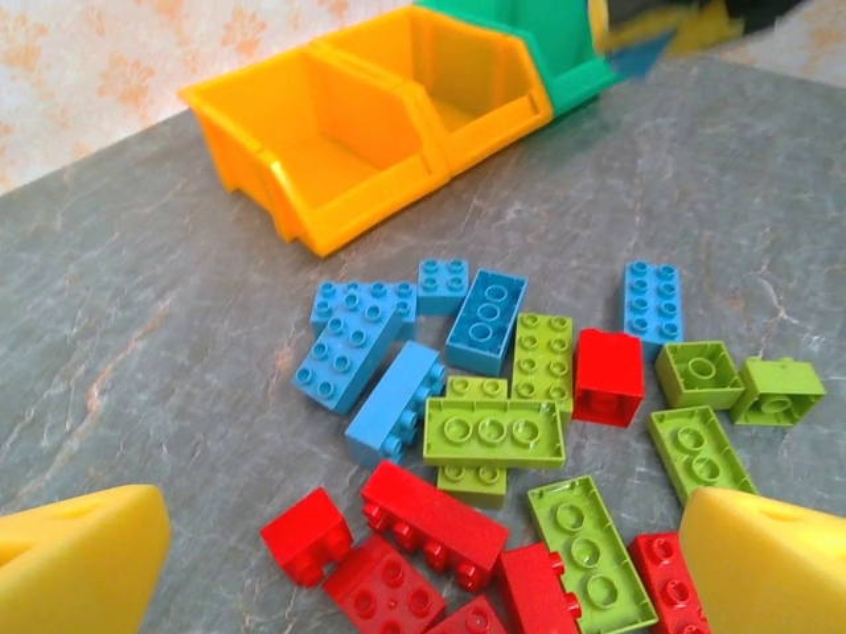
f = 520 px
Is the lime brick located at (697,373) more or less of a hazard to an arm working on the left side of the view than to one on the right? less
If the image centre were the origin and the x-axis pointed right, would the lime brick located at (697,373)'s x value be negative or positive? positive
